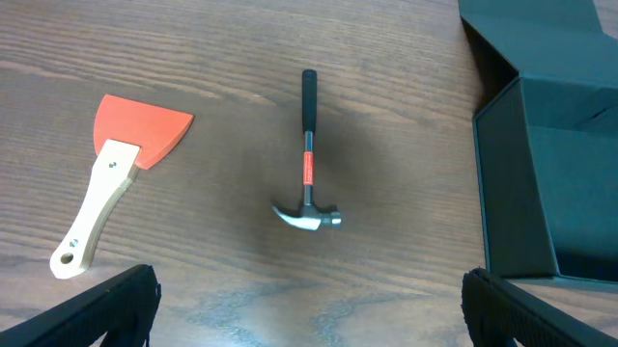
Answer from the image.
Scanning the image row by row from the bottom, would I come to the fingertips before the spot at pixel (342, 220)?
yes
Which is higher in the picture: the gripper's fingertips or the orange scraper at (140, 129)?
the orange scraper at (140, 129)
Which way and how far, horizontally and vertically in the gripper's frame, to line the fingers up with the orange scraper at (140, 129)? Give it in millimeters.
left 174 mm / down 27 mm
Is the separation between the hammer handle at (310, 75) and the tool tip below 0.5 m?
yes
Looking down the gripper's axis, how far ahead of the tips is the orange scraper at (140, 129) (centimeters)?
23.3 cm
